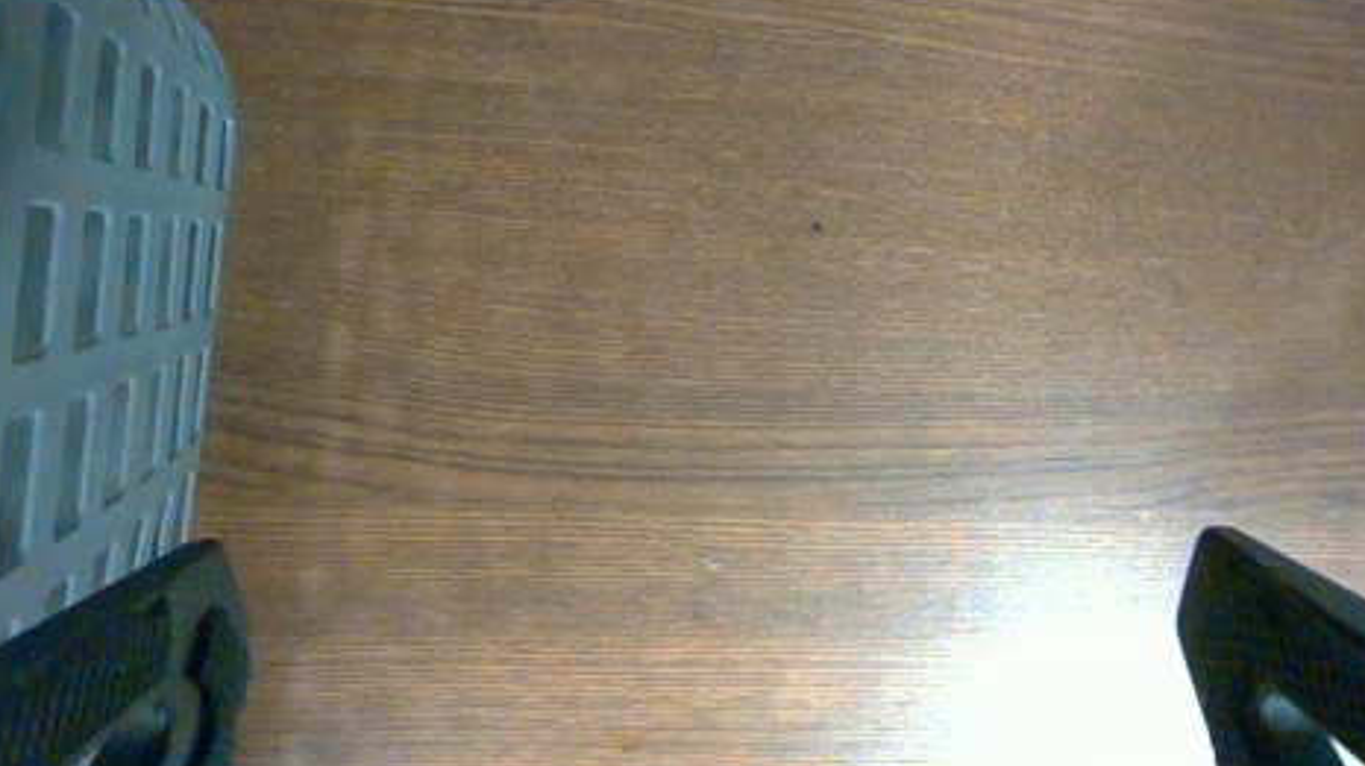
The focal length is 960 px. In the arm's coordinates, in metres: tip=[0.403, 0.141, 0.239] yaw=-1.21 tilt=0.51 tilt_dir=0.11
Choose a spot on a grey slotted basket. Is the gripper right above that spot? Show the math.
Grey slotted basket: at (7, 98)
Spot straight below the gripper: (620, 373)
Gap right in the image ≈ -0.103 m
Gap up in the image ≈ 0.059 m
Image right, in the arm's axes = (cos(yaw), sin(yaw)) = (cos(-1.21), sin(-1.21)) = (0.353, -0.936)
Image up, in the arm's axes = (-sin(yaw), cos(yaw)) = (0.936, 0.353)
Move = gap right * image right + gap up * image up = -0.103 * (0.353, -0.936) + 0.059 * (0.936, 0.353) = (0.019, 0.117) m
New position = tip + move = (0.403, 0.141) + (0.019, 0.117) = (0.422, 0.258) m
Distance to move = sqrt(0.019^2 + 0.117^2) = 0.119 m
Lined up (within 0.02 m)? 0.119 >= 0.02, so no
